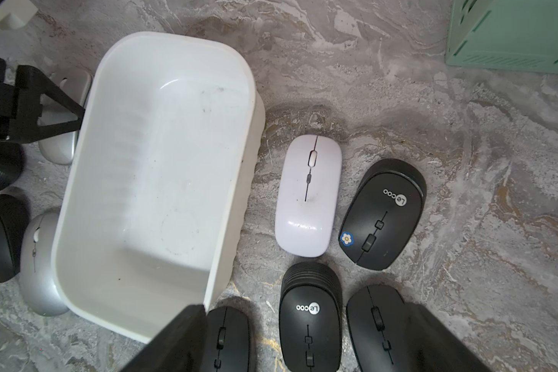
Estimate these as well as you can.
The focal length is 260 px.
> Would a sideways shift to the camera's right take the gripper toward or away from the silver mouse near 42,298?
Away from.
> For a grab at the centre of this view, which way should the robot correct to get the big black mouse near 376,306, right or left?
Right.
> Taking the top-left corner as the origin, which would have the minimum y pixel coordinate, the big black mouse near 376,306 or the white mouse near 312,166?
The white mouse.
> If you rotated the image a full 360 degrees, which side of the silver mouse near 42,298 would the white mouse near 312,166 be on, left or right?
Right.
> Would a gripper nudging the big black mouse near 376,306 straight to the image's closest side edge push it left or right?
Right.
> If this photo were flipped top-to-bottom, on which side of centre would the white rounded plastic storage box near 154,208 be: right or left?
Left.
